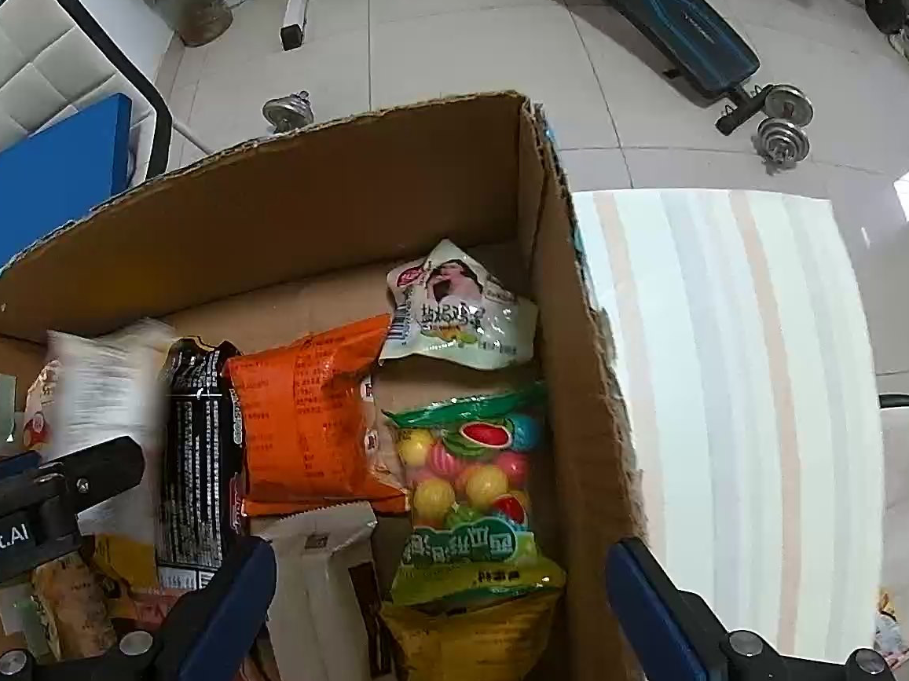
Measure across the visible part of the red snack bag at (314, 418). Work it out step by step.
Actual size ≈ 6.9 cm
Opposite edges: (307, 336), (323, 506)
Size in pixels = √((323 - 307)² + (506 - 336)²) = 171 px
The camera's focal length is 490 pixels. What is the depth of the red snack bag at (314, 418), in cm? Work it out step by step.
Distance from the camera = focal length · actual size / size in pixels = 490 · 6.9 / 171 = 19.8 cm
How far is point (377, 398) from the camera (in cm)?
20.4
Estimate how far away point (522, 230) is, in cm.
18.5
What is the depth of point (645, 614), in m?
0.084
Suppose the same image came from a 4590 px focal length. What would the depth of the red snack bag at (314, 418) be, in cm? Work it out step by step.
Distance from the camera = focal length · actual size / size in pixels = 4590 · 6.9 / 171 = 185.2 cm
